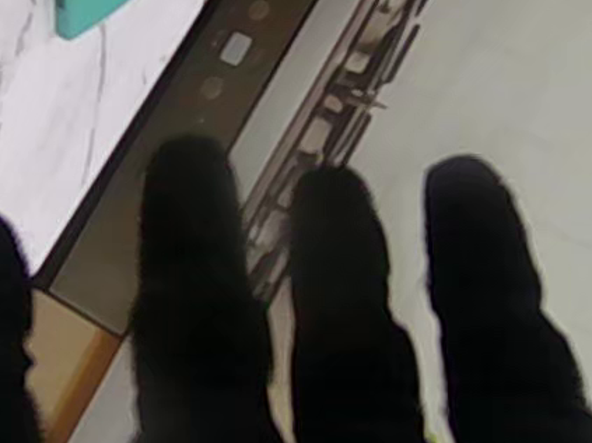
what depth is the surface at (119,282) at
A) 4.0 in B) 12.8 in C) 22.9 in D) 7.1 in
C
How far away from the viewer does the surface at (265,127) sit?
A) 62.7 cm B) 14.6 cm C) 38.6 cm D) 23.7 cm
A
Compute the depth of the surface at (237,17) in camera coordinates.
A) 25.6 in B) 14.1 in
A
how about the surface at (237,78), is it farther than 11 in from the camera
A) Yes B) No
A
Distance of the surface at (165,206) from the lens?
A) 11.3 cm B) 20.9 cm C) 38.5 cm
A
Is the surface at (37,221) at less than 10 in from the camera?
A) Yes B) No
B
